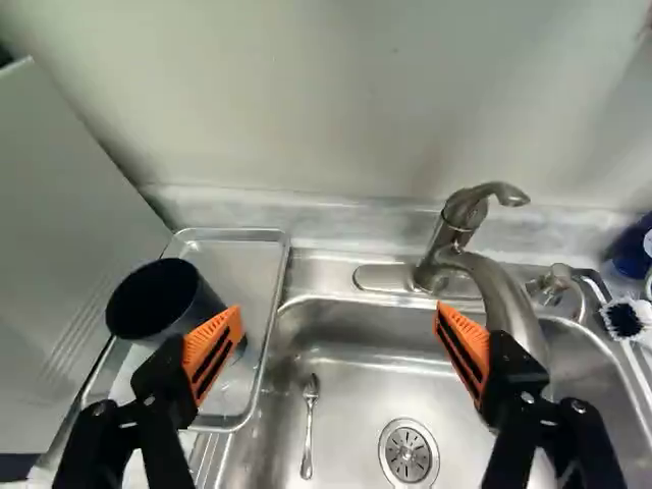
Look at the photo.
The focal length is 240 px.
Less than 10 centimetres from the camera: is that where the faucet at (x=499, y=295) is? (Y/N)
N
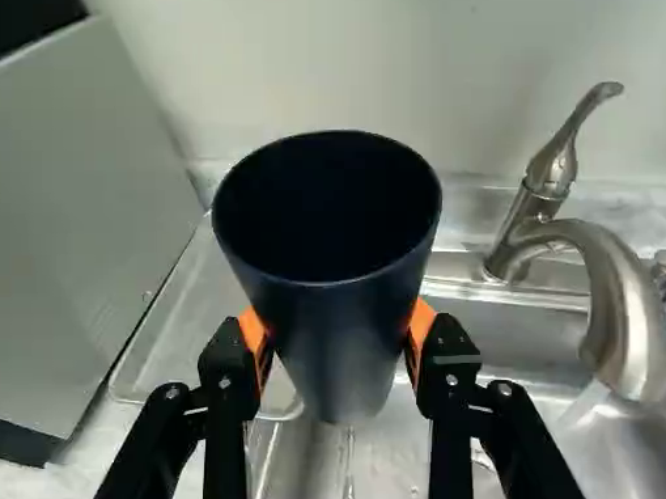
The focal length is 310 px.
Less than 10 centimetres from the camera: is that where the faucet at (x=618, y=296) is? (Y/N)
N
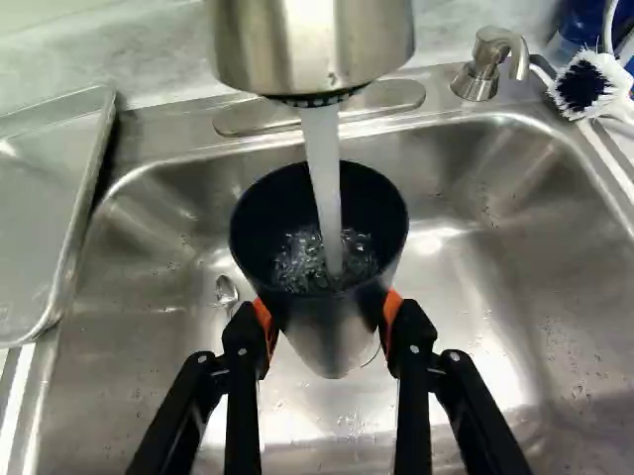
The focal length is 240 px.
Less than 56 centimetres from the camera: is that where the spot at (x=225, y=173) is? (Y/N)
Y
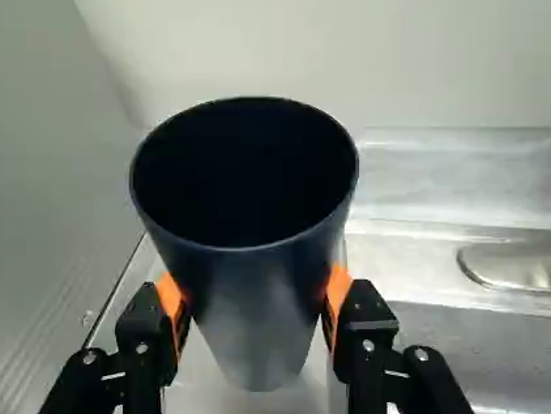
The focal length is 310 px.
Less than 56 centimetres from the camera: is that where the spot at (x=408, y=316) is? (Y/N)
Y
